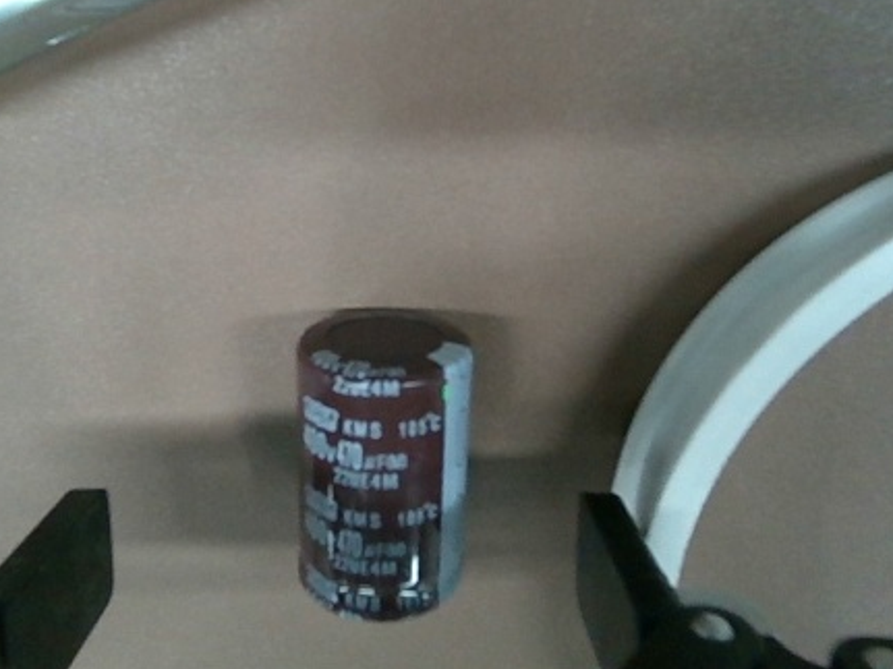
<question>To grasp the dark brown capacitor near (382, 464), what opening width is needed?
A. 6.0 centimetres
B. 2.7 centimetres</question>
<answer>B.</answer>
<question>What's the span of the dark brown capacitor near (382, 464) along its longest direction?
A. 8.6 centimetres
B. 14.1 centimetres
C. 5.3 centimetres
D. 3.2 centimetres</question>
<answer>C.</answer>
